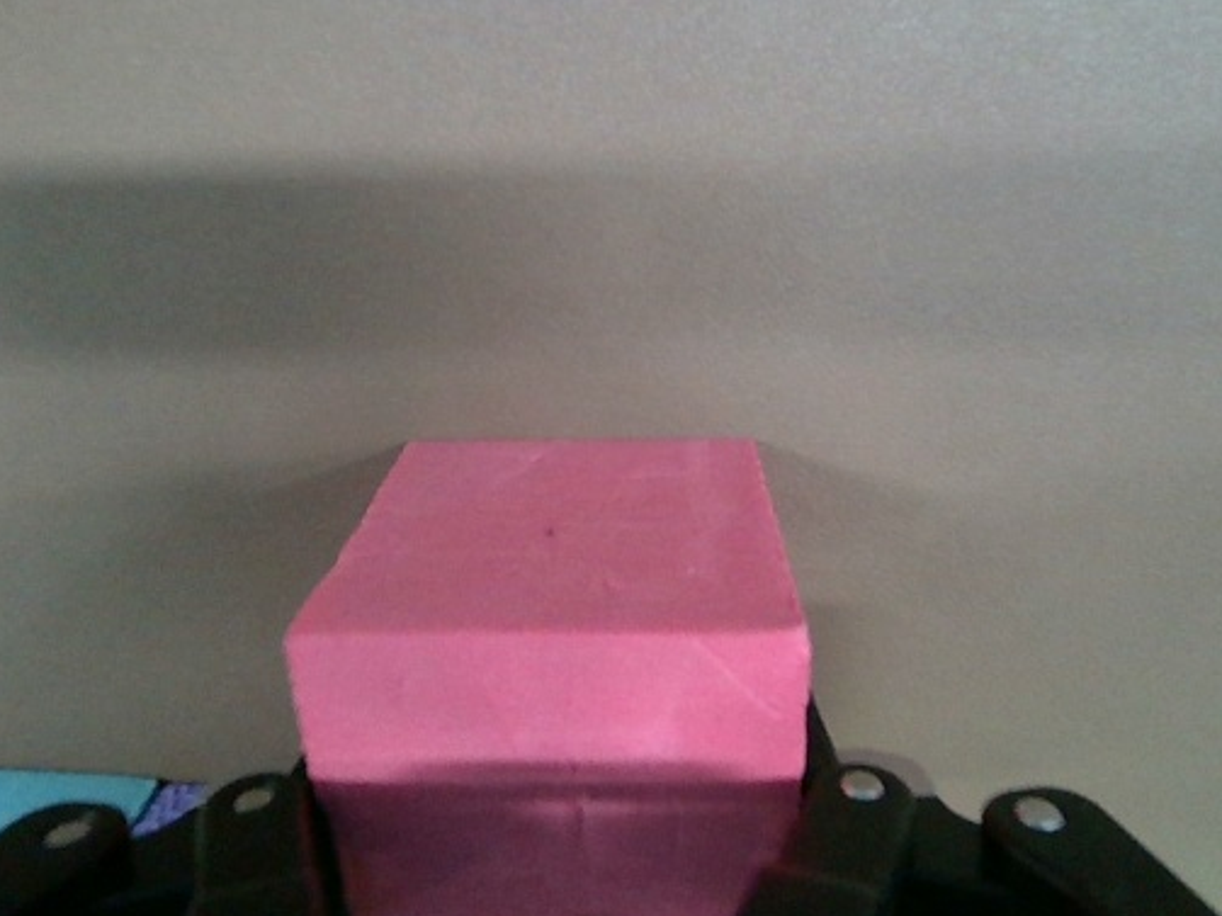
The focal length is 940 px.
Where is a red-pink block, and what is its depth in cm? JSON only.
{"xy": [535, 613], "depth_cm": 10.8}
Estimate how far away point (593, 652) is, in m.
0.105
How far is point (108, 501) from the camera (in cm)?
16.6
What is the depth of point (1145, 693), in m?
0.176
